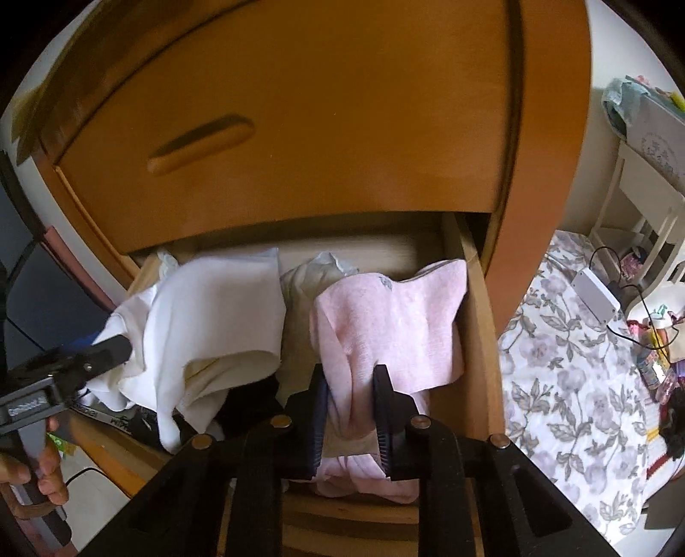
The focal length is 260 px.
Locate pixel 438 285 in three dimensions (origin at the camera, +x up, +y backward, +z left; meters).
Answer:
(0.010, -0.162, -0.059)

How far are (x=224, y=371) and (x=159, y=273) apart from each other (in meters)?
0.24

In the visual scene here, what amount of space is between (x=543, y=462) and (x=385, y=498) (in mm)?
289

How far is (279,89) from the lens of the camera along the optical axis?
10.0 centimetres

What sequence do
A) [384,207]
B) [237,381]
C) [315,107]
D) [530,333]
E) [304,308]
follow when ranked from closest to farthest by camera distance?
[315,107], [237,381], [384,207], [304,308], [530,333]

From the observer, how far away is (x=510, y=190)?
123 millimetres

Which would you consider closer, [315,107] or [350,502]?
[315,107]

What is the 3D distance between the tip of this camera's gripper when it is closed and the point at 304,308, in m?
0.07

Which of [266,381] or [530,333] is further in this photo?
[530,333]

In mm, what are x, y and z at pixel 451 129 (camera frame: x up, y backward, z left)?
(90, -108, -55)

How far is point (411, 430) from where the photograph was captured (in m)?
0.07

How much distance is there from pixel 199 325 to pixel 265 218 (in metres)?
0.09

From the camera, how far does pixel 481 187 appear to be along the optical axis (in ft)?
0.44

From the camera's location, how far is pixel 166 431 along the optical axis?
0.12m

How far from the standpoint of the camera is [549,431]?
0.26 meters

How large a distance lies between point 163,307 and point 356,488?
181 mm

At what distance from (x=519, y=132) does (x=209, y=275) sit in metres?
0.21

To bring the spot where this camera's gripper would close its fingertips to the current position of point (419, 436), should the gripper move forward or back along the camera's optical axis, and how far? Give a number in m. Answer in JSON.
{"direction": "back", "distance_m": 0.057}

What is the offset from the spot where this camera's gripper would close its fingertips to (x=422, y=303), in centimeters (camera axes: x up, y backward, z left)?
(3.5, -3.6, -4.8)

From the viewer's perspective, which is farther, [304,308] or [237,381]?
[304,308]

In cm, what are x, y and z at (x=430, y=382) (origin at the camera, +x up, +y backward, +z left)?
(-5.3, -16.2, -5.5)

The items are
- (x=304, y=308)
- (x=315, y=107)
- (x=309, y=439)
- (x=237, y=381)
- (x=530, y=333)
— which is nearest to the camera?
(x=309, y=439)

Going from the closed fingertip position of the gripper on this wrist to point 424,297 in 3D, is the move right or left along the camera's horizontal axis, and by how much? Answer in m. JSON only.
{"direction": "right", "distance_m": 0.049}

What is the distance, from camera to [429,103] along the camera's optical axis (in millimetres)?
98

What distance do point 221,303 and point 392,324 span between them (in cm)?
10.7

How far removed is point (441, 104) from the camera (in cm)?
9.8

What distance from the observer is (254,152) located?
133mm
